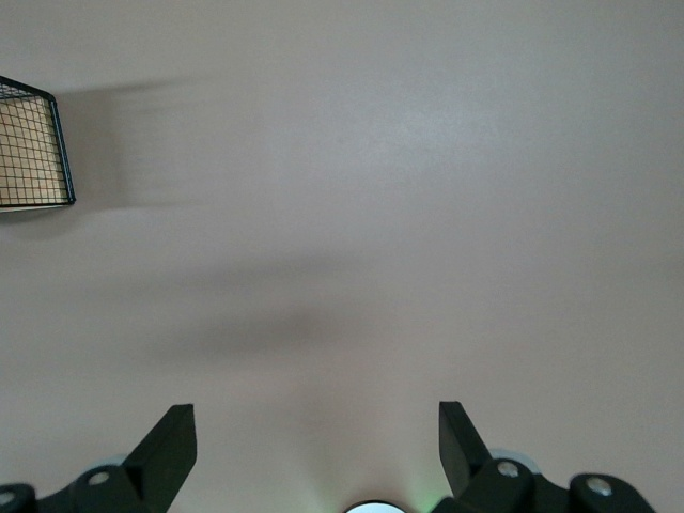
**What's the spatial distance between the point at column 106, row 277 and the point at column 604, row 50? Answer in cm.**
About 79.7 centimetres, straight-line.

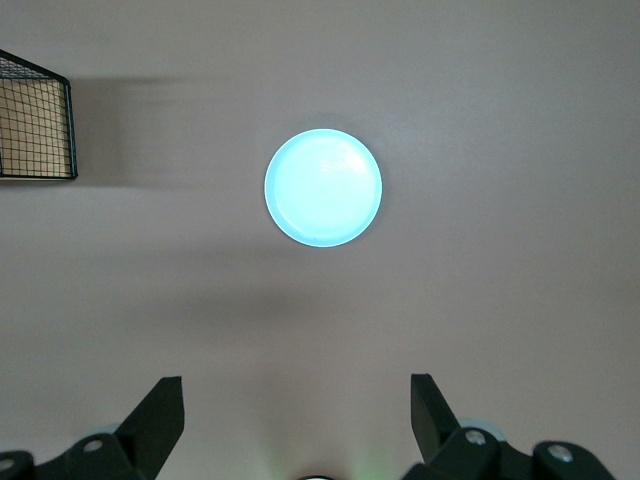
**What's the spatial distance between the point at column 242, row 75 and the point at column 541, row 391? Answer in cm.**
About 73.0 centimetres, straight-line.

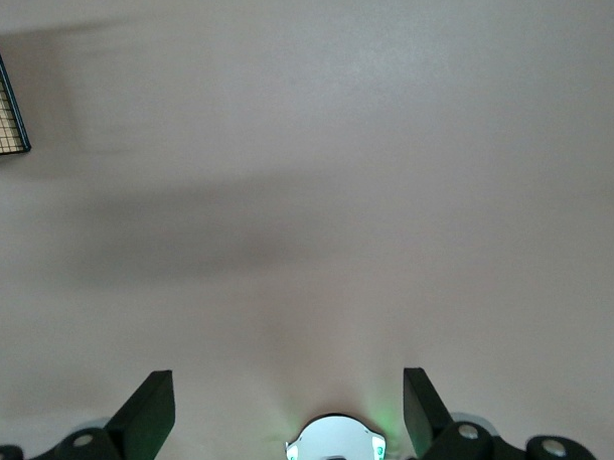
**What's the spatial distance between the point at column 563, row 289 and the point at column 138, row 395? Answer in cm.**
About 71.3 centimetres, straight-line.

